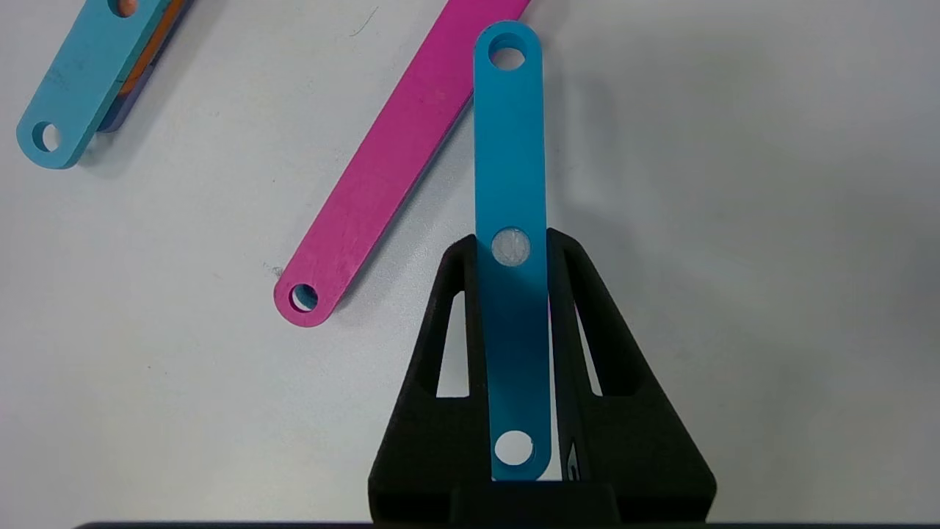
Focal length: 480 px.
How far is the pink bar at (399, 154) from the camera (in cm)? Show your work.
Actual span ≈ 2.0 cm
Edge pixels: (366, 134), (424, 170)
Span in pixels = √((424 - 366)² + (170 - 134)²) = 68 px
Distance = focal length · actual span / span in pixels = 480 · 2.0 / 68 = 14.1 cm
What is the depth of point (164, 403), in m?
0.172
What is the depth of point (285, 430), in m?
0.171
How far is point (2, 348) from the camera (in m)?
0.173
